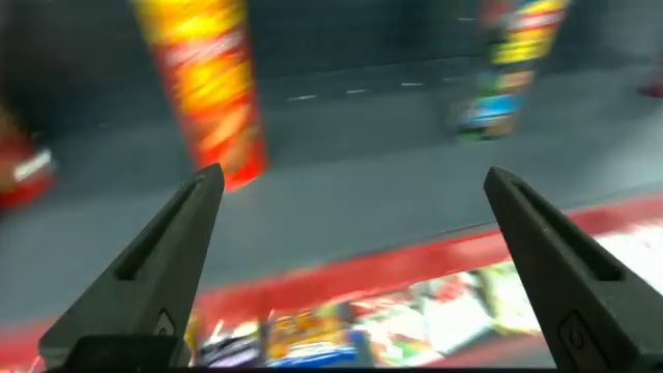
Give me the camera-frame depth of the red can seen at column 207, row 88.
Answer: 31.5 centimeters
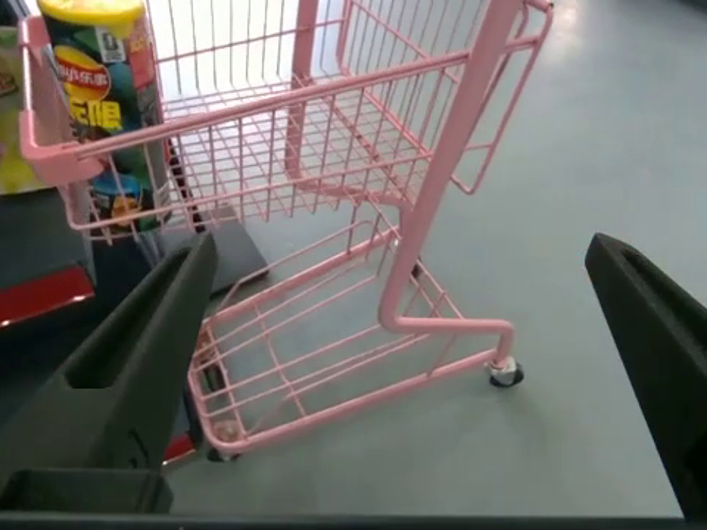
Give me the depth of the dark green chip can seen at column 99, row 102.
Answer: 37.6 centimeters
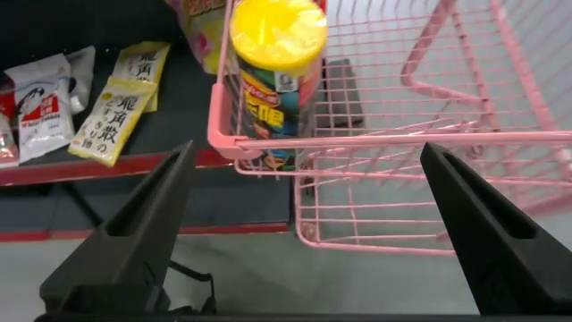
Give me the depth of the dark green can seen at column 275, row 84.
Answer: 21.0 centimeters
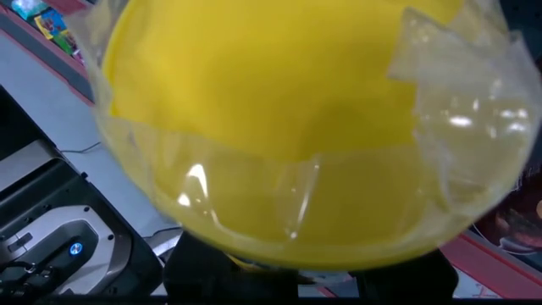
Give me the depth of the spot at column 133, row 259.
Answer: 37.8 centimeters
